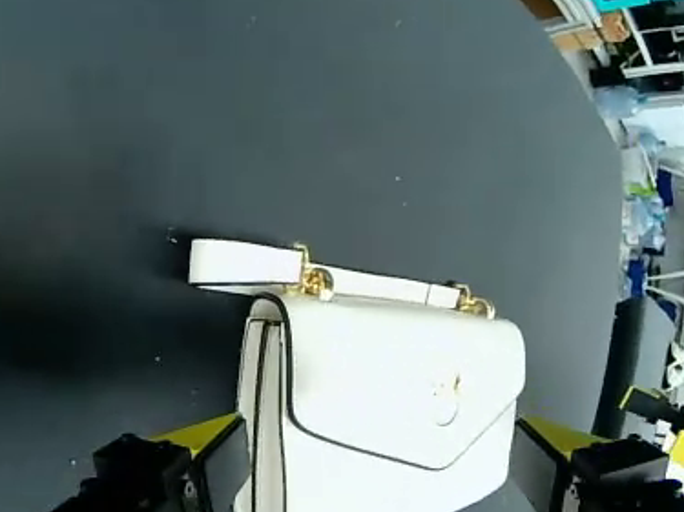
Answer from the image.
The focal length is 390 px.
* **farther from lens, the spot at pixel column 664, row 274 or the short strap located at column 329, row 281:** the spot at pixel column 664, row 274
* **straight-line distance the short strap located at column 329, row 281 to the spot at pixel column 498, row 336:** 0.133 meters
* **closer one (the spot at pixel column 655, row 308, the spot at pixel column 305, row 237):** the spot at pixel column 305, row 237
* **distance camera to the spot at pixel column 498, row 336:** 0.244 meters
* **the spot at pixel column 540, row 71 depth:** 0.394 meters
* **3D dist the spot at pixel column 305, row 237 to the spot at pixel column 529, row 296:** 0.265 meters
